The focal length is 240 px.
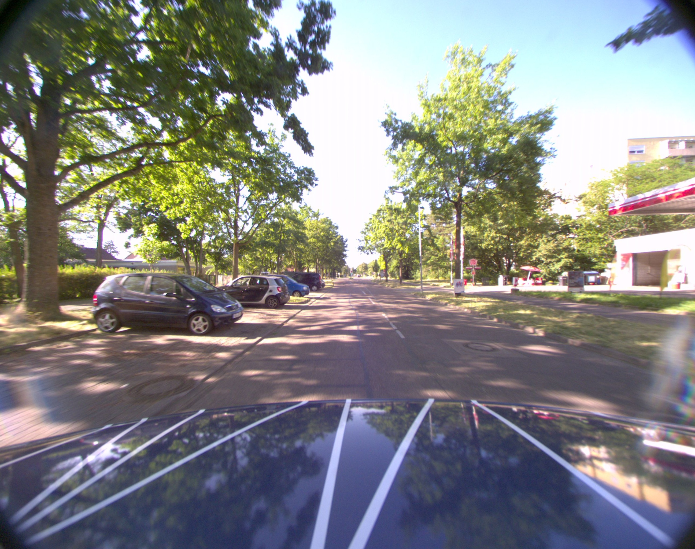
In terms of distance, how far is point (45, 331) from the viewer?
6.38 m

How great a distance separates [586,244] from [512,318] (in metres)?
29.4

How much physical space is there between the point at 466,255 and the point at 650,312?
78.6ft

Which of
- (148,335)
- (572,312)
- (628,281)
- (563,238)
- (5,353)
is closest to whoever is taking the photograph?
(5,353)

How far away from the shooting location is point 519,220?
45.4 ft

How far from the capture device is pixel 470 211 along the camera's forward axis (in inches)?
687

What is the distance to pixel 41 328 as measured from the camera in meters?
6.82

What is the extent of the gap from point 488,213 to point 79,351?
19058 millimetres

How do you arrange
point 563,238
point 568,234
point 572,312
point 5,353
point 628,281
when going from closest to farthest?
point 5,353 → point 572,312 → point 628,281 → point 563,238 → point 568,234

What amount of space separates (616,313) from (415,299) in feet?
29.4

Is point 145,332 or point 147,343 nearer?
point 147,343

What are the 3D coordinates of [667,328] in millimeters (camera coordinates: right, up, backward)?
(8995, -1444, -6885)

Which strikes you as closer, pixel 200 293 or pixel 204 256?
pixel 200 293

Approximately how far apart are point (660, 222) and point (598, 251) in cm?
771

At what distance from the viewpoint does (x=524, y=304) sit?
1191 centimetres

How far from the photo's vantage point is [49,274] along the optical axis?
734cm

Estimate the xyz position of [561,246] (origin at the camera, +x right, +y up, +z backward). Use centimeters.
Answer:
(2350, 338, -2703)

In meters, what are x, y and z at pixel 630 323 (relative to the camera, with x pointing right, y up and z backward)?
(8.64, -1.43, -7.49)

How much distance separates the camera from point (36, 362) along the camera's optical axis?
4654 millimetres

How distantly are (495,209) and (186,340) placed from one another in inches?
660

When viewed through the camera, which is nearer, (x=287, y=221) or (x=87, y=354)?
(x=87, y=354)

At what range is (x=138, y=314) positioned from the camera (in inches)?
247

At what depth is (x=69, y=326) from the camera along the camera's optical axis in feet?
22.7
